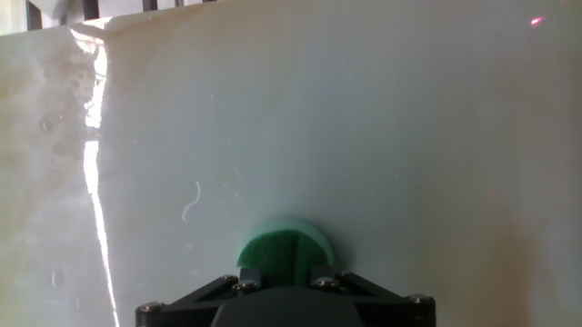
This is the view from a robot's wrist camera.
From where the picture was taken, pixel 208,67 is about 23.5 cm away.
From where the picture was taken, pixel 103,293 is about 24.8 cm away.
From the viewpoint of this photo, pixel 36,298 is 25.1 cm away.
